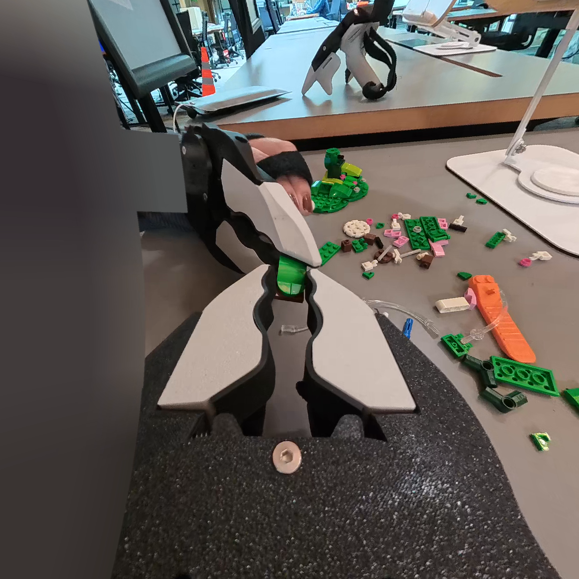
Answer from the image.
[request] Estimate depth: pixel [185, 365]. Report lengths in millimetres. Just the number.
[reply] 72
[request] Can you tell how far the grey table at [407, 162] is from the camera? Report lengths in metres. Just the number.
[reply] 0.367
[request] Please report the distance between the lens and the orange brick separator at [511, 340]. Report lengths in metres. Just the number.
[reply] 0.167
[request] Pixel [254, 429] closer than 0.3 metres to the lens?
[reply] Yes.
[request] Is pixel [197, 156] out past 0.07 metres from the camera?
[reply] Yes.
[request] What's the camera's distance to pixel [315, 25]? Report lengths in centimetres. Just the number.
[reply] 226.5
